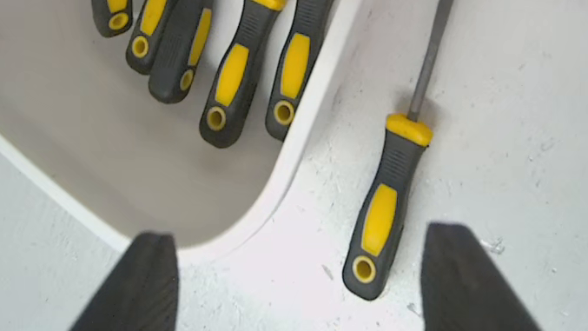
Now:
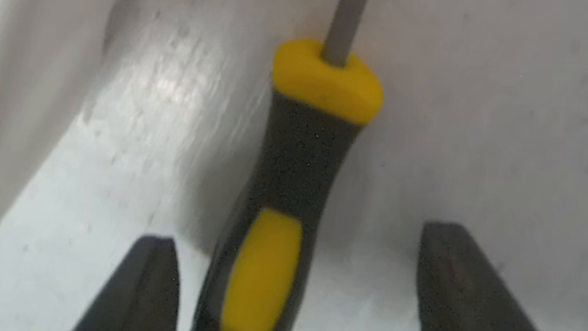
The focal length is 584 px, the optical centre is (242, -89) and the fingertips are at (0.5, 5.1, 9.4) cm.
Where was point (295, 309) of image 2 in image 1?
[396, 235]
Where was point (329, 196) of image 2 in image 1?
[412, 179]
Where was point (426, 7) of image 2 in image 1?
[455, 100]
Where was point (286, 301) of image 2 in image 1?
[390, 231]
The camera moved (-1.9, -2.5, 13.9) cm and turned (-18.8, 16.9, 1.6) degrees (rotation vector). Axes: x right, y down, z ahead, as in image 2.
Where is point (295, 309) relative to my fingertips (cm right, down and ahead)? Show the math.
In image 1: (396, 235)
Lens distortion: small
With the camera's turn undone = (396, 235) rotated by (18.8, -16.9, -1.6) degrees = (217, 8)
Disparity in y = 8 - 309 = -301 px
Pixels from centre = 8 - (-89) = 97 px
Depth = (focal length * move down - pixels from centre * move ahead) / disparity = (584 * (-2.5) - 97 * 13.9) / (-301) = (-1460 - 1348.3) / (-301) = -2808.3 / (-301) = 9.3 cm
Right of the camera ≈ 0.8 cm
Down from the camera ≈ 5.9 cm
Offset = (right, down, depth) - fingertips = (0.8, 5.9, 9.3) - (0.5, 5.1, 9.4) = (0.3, 0.8, -0.1) cm
Is that point where the fingertips would close? yes
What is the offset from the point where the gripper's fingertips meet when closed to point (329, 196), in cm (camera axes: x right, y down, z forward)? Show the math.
In image 1: (412, 179)
Lens distortion: small, but non-square pixels can throw off triangulation
Depth by eye ≈ 9.9 cm
Right of the camera ≈ 1.4 cm
Down from the camera ≈ 4.5 cm
Offset = (right, down, depth) - fingertips = (1.4, 4.5, 9.9) - (0.5, 5.1, 9.4) = (0.9, -0.6, 0.5) cm
Is that point where the fingertips would close? maybe
